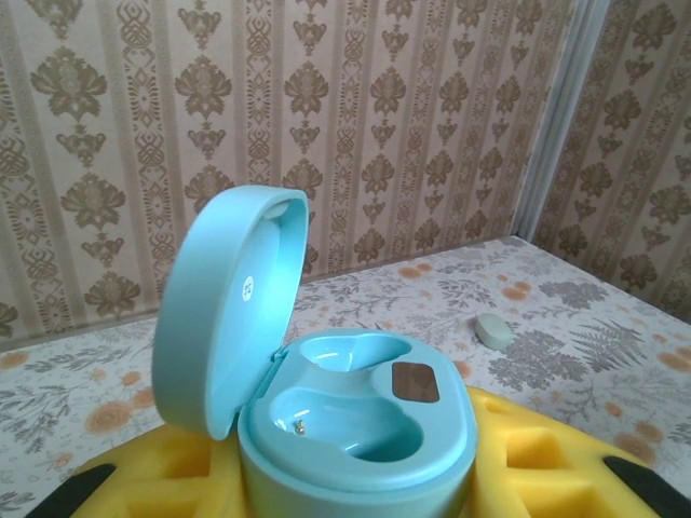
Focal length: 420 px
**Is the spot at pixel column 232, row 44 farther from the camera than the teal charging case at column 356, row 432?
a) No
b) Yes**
b)

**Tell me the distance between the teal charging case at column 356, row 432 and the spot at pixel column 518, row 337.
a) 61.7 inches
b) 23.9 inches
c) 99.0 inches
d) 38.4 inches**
b)

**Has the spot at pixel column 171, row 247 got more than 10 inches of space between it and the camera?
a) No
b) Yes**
b)

